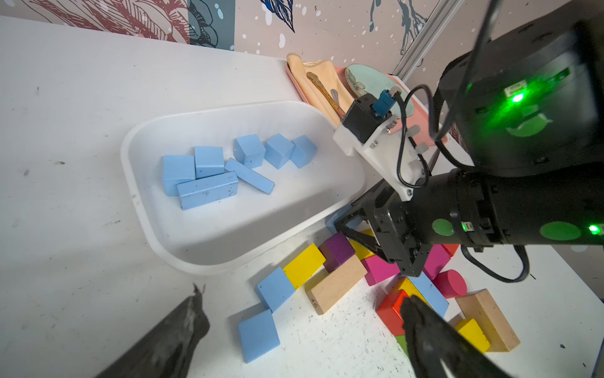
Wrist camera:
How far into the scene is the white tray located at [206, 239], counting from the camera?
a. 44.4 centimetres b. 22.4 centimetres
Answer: b
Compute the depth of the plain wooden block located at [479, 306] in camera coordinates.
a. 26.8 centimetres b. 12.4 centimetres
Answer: a
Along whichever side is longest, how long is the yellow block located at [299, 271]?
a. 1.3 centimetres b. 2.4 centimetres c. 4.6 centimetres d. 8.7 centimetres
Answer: c
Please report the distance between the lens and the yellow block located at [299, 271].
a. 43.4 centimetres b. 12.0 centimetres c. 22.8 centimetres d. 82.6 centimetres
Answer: c
